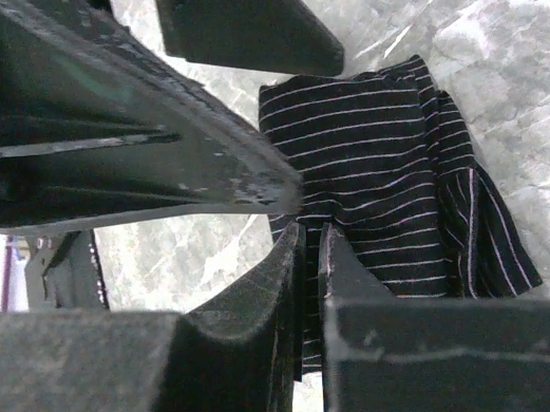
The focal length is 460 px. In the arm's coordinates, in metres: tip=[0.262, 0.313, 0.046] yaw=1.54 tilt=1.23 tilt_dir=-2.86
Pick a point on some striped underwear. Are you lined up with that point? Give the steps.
Striped underwear: at (368, 132)
Where the gripper would land, going straight down: (321, 235)
Offset right in the picture: about 0.009 m
Offset up in the picture: about 0.037 m
Picture right, in the arm's axes = (cos(yaw), sin(yaw)) = (cos(1.54), sin(1.54)) = (0.031, 1.000)
Picture up, in the arm's axes = (-sin(yaw), cos(yaw)) = (-1.000, 0.031)
Move = offset right * picture right + offset up * picture up = 0.009 * (0.031, 1.000) + 0.037 * (-1.000, 0.031) = (-0.037, 0.010) m
Target = tip + move = (0.262, 0.313) + (-0.037, 0.010) = (0.225, 0.323) m
Distance to move = sqrt((-0.037)^2 + 0.010^2) = 0.038 m
Lined up (within 0.02 m)? 0.038 >= 0.02, so no
